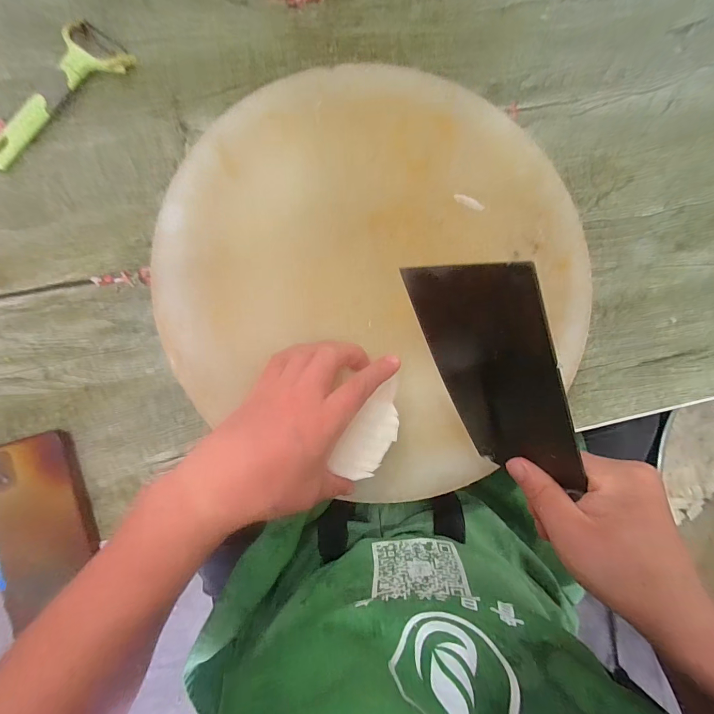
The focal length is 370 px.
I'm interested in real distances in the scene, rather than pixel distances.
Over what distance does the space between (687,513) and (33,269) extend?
1.180 m

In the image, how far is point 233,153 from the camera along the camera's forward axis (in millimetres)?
332

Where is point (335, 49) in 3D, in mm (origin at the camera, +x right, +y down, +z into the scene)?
(-23, -322, 386)

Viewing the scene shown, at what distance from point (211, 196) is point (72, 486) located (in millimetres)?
279

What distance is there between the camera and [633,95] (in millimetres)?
423

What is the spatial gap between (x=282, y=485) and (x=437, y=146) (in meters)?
0.336

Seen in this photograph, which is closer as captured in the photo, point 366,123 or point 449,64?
point 366,123

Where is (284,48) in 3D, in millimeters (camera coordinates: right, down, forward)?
(-74, -317, 378)

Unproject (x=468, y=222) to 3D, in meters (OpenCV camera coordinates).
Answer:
(0.110, -0.132, 0.361)

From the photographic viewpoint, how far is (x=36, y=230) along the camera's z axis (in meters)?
0.332

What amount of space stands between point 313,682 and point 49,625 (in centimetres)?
14.9

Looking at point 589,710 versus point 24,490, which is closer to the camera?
point 589,710

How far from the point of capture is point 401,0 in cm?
39.7

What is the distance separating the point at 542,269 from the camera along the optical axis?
36.3cm

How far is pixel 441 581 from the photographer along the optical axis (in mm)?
291

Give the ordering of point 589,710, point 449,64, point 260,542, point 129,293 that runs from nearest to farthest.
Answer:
point 589,710
point 260,542
point 129,293
point 449,64

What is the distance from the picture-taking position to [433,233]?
355 millimetres

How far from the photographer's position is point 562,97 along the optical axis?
0.413m

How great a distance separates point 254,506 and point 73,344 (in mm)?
241

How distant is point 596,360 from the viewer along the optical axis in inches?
15.56

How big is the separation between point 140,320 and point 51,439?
0.125 meters

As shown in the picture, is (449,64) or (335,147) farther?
(449,64)

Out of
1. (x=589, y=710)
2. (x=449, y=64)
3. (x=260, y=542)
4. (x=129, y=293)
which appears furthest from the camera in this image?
(x=449, y=64)
